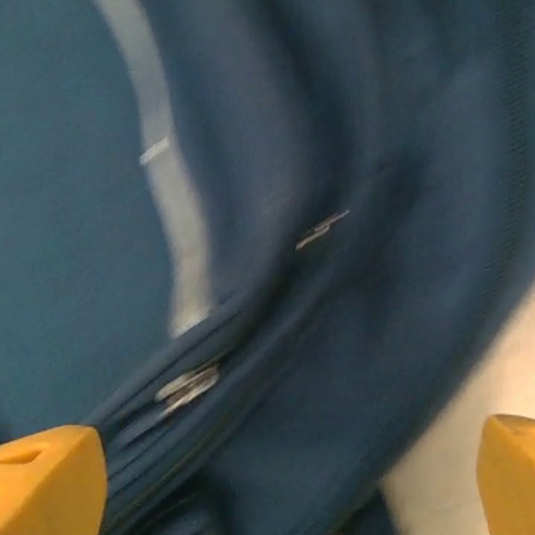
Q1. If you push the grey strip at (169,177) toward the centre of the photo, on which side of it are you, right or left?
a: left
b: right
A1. a

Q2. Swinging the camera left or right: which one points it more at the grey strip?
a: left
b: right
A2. a

